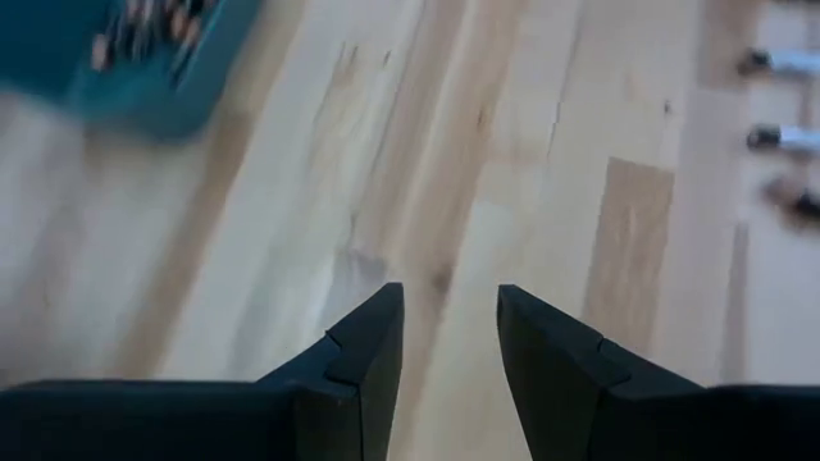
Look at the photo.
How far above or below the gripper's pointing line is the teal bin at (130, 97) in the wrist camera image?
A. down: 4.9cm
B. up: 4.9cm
B. up: 4.9cm
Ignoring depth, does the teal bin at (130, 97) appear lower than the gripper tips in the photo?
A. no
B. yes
A. no
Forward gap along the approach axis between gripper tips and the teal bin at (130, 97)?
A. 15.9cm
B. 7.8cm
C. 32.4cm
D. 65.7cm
A. 15.9cm
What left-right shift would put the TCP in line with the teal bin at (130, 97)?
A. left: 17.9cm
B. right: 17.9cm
A. left: 17.9cm
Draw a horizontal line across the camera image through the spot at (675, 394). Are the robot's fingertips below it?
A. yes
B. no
B. no
